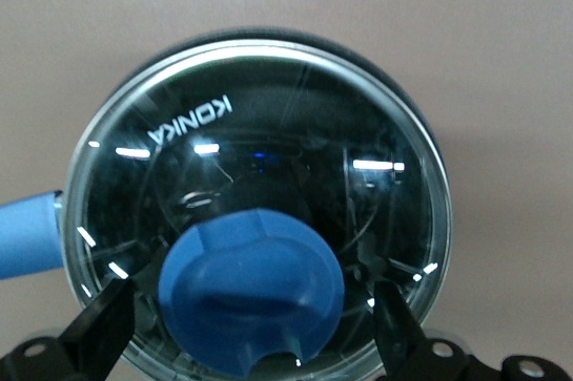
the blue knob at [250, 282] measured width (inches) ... 2
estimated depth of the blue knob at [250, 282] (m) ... 0.13
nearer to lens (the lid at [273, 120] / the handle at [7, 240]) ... lid
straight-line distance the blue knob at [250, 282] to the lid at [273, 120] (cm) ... 6
